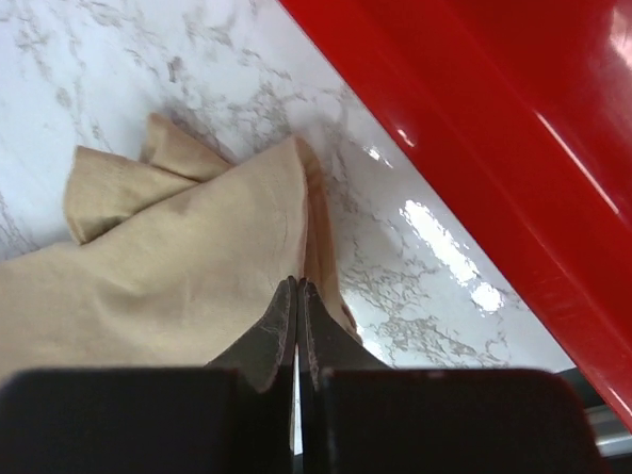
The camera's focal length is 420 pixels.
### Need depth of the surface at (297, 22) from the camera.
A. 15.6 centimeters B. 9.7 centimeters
B. 9.7 centimeters

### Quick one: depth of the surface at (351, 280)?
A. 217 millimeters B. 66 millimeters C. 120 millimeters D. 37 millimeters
A. 217 millimeters

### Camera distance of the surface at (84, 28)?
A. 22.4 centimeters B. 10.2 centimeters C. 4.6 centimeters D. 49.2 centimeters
A. 22.4 centimeters

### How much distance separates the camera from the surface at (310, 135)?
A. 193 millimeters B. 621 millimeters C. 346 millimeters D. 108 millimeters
A. 193 millimeters

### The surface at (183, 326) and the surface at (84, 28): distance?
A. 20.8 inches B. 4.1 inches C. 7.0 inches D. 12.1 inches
C. 7.0 inches

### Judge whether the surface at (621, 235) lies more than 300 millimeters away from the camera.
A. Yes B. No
B. No

